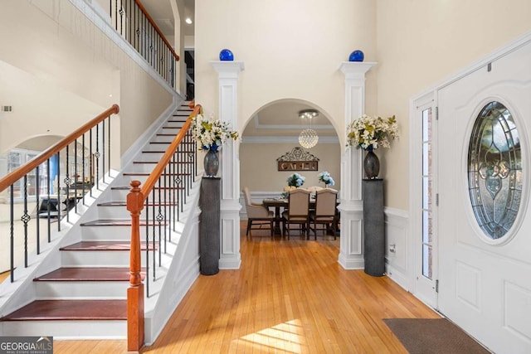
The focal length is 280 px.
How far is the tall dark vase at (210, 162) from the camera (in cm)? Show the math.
Opposite edges: (211, 150), (211, 177)
Actual size ≈ 34.8 cm
Apparent size = 177 − 150 = 27 px
Distance from the camera = focal length × actual size ÷ apparent size = 280 × 34.8 ÷ 27 = 360.9 cm
